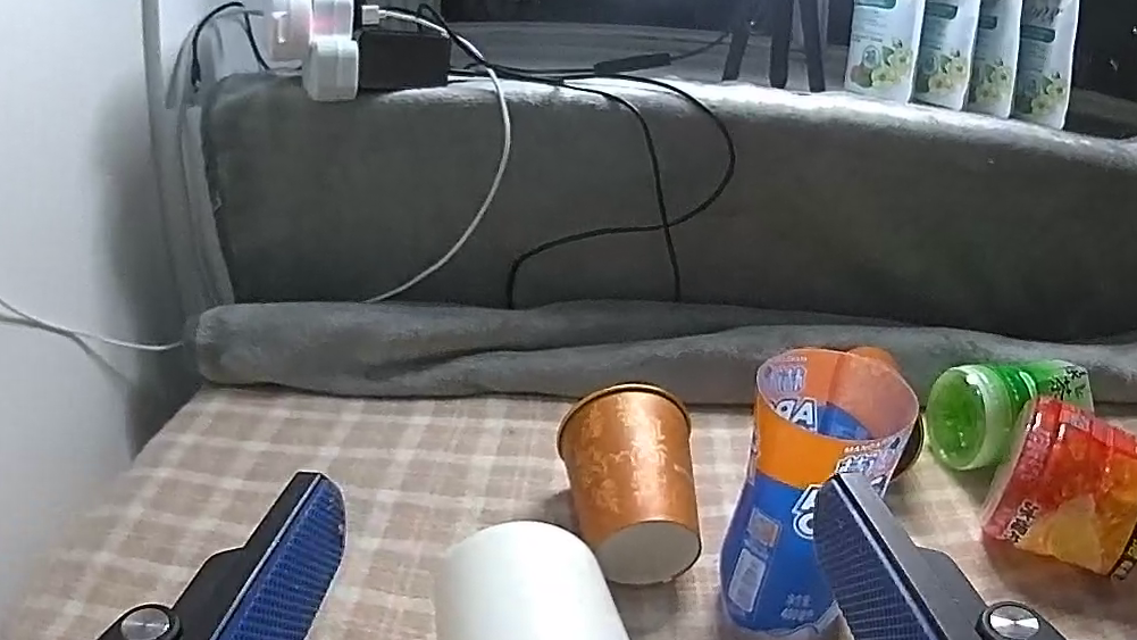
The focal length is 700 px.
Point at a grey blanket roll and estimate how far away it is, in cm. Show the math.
Pixel: (350, 349)
Edges: (700, 402), (702, 305)
Apparent size = √((702 - 700)² + (402 - 305)²) = 97 px
Physical size ≈ 6.8 cm
Depth = focal length · physical size / apparent size = 700 · 6.8 / 97 = 49.1 cm
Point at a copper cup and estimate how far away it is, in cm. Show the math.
Pixel: (621, 441)
Edges: (619, 384), (637, 583)
Apparent size = √((637 - 619)² + (583 - 384)²) = 200 px
Physical size ≈ 10.1 cm
Depth = focal length · physical size / apparent size = 700 · 10.1 / 200 = 35.4 cm
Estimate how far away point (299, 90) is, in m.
0.448
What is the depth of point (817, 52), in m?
0.523
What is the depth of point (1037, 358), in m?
0.442
